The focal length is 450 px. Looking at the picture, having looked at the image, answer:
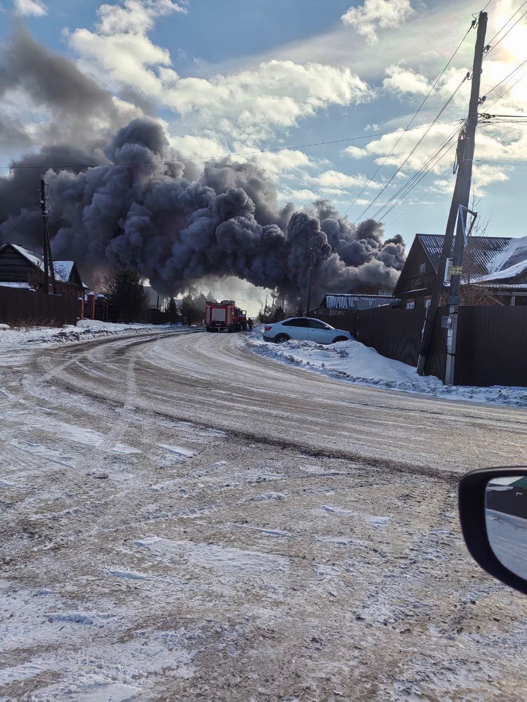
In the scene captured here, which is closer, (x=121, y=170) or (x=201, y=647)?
(x=201, y=647)

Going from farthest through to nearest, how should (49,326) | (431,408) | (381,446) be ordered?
1. (49,326)
2. (431,408)
3. (381,446)

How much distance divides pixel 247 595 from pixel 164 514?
93cm

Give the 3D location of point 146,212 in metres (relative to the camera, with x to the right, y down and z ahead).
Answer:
(-17.92, -21.20, 68.06)

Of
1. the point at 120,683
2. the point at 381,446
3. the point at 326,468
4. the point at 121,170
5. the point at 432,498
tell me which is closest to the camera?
the point at 120,683

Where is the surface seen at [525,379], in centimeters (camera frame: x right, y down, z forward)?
(603, 66, 1024)

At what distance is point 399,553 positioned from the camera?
7.29 feet

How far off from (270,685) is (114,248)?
71183 mm

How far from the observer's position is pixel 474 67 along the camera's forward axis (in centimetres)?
1108

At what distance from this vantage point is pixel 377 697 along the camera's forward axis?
4.33ft

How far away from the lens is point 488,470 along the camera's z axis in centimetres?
120

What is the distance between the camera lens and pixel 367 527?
2.52 m

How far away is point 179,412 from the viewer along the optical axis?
18.8 feet

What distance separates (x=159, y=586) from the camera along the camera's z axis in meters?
1.88

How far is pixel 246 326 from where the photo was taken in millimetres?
53438

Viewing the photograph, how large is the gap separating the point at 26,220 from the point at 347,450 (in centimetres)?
8254

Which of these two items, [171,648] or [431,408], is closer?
[171,648]

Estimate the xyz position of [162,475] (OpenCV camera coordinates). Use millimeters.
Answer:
(-744, 918, 3287)

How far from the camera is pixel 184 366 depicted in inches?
451

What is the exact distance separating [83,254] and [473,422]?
76.6 m

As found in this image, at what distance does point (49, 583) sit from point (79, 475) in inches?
55.2

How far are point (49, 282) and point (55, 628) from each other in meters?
41.3

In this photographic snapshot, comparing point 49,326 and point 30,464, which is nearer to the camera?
point 30,464
